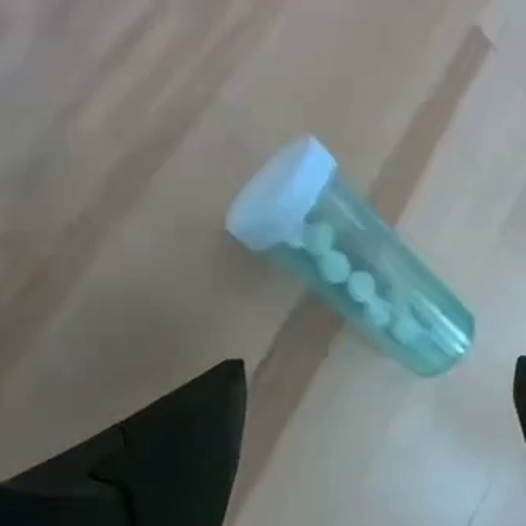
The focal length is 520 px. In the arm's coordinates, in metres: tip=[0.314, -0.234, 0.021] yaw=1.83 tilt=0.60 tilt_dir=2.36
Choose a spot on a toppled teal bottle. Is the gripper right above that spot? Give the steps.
Toppled teal bottle: pixel (353, 282)
Where the gripper would land: (323, 361)
Offset right in the picture ≈ -0.003 m
Offset up in the picture ≈ 0.021 m
Picture right, in the arm's axes = (cos(yaw), sin(yaw)) = (cos(1.83), sin(1.83)) = (-0.256, 0.967)
Picture up, in the arm's axes = (-sin(yaw), cos(yaw)) = (-0.967, -0.256)
Move = offset right × picture right + offset up × picture up = -0.003 × (-0.256, 0.967) + 0.021 × (-0.967, -0.256) = (-0.020, -0.008) m
Goal = tip + move = (0.314, -0.234) + (-0.020, -0.008) = (0.294, -0.242) m
Length of the move = √((-0.020)² + (-0.008)²) = 0.022 m
Lined up (within 0.02 m)? 0.022 ≥ 0.02, so no
